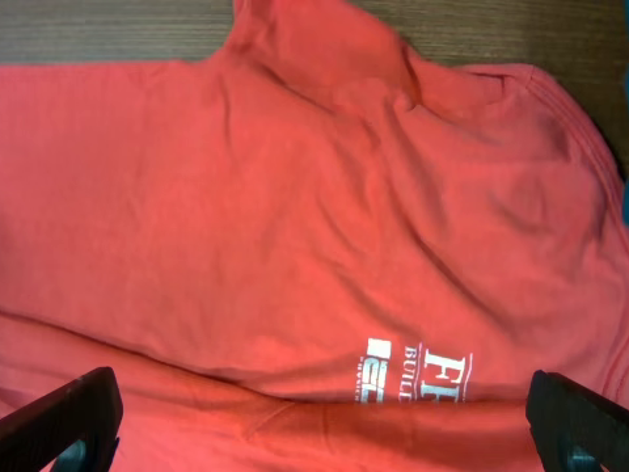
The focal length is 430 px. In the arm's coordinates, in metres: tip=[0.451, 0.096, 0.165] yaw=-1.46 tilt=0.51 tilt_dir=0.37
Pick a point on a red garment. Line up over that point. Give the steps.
Red garment: pixel (294, 224)
Where the gripper would land: (372, 307)
Error right in the picture ~ -0.051 m
Error up in the picture ~ 0.052 m
Picture right, in the arm's axes = (cos(yaw), sin(yaw)) = (cos(-1.46), sin(-1.46)) = (0.111, -0.994)
Picture up, in the arm's axes = (-sin(yaw), cos(yaw)) = (0.994, 0.111)
Move = error right * picture right + error up * picture up = -0.051 * (0.111, -0.994) + 0.052 * (0.994, 0.111) = (0.046, 0.056) m
Target = tip + move = (0.451, 0.096) + (0.046, 0.056) = (0.497, 0.152) m
Distance to move = sqrt(0.046**2 + 0.056**2) = 0.072 m
Lined up already (within 0.02 m)? 0.072 >= 0.02, so no
